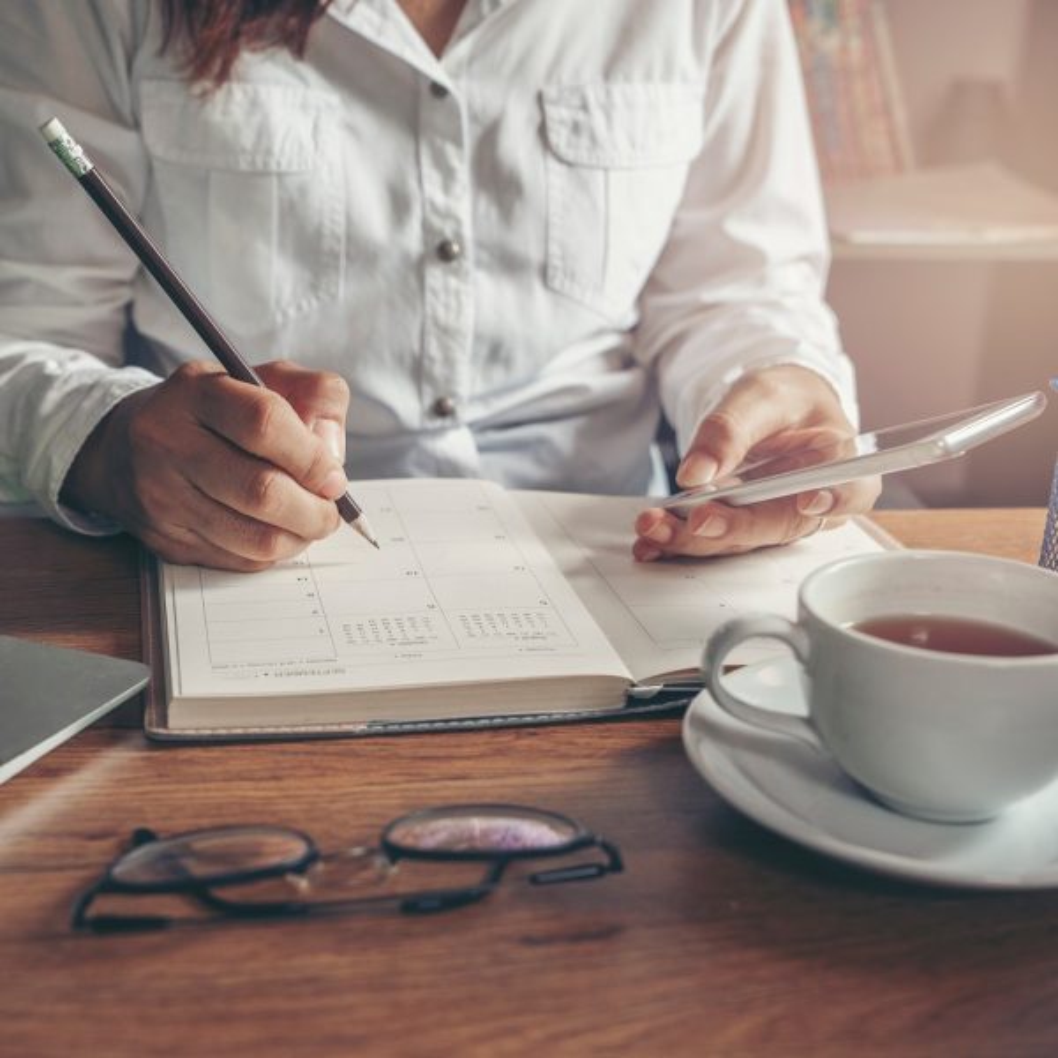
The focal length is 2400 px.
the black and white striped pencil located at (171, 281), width 0.6 centimeters.
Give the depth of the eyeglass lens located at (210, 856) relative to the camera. 64.9 centimeters.
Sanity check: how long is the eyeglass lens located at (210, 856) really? 5.4 centimeters.
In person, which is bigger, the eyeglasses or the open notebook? The open notebook.
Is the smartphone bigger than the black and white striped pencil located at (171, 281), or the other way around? The black and white striped pencil.
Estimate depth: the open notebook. 77.8 centimeters.
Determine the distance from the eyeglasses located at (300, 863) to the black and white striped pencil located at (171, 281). 24.5 centimeters.
